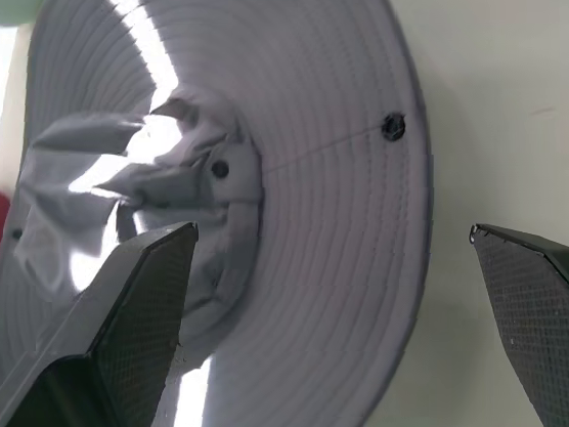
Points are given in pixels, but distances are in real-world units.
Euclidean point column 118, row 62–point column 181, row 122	8.1 cm.
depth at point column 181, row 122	18.1 cm.
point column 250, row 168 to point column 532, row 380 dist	13.0 cm.
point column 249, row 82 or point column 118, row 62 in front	Point column 249, row 82.
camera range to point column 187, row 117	18.2 cm.
